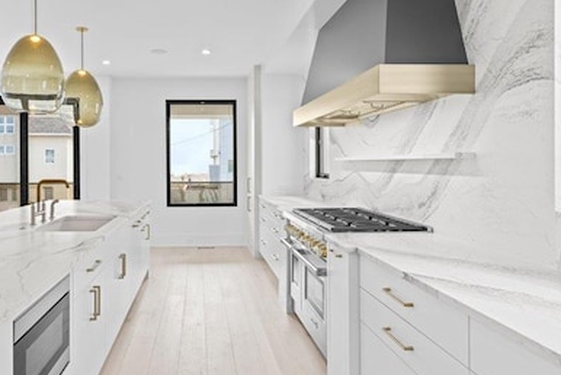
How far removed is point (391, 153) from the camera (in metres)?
3.70

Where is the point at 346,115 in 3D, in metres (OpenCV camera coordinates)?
(0.52, -0.58, 4.05)

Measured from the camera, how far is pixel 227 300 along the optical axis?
467 centimetres

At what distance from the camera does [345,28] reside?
3.56m

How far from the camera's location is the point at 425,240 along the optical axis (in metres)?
2.65

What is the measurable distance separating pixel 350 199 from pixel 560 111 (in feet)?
8.78

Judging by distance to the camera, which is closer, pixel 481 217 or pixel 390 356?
pixel 390 356

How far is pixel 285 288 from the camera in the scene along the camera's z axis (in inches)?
169

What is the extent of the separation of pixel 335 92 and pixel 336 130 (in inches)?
72.6

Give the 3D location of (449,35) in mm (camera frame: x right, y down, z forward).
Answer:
(908, -828, 2770)

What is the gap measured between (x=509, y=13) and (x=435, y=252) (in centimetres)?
113

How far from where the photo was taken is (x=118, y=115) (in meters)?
7.56

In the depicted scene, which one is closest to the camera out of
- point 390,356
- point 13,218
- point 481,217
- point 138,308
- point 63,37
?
point 390,356

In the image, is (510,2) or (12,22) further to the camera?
(12,22)

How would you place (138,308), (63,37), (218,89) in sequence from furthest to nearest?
(218,89)
(63,37)
(138,308)

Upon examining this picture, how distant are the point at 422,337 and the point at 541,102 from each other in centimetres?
109

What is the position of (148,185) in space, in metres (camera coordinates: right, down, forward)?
(-2.09, -0.04, 7.67)

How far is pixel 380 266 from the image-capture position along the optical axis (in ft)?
7.21

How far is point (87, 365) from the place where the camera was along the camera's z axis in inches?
97.6

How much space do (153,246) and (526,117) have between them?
6346 mm

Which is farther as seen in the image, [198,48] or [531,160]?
[198,48]

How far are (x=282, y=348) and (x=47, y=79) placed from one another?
235cm

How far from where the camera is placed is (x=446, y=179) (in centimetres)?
287
